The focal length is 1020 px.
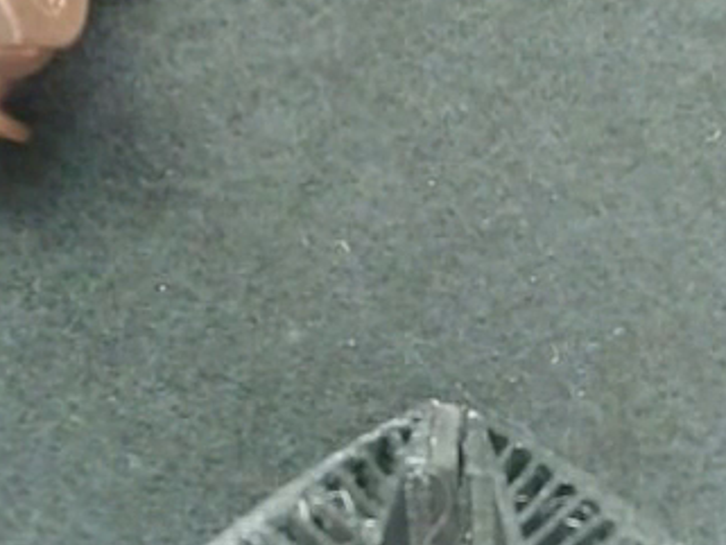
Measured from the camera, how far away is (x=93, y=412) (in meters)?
0.158

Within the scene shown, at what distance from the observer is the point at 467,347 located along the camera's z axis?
0.147m

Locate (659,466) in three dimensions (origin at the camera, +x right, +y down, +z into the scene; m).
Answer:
(0.041, 0.027, 0.140)

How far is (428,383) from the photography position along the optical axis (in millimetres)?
147

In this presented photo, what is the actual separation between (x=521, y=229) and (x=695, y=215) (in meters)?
0.025

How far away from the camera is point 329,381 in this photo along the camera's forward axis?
15.1 centimetres

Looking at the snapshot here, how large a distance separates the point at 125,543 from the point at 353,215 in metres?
0.058

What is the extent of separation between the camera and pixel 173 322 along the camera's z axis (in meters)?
0.157

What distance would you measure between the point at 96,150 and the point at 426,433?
7.2 centimetres

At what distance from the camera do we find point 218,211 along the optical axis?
0.157 m

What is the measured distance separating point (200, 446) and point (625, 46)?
8.5cm

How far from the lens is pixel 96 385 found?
15.8 cm

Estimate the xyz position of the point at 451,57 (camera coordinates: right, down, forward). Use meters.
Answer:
(0.013, -0.032, 0.151)

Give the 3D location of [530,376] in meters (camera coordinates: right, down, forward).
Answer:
(0.024, 0.015, 0.145)

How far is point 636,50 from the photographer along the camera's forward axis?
145 mm

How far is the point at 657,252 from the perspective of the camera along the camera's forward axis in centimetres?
14.2

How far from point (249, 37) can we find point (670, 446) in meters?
0.087

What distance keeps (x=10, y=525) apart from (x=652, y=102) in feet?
0.369
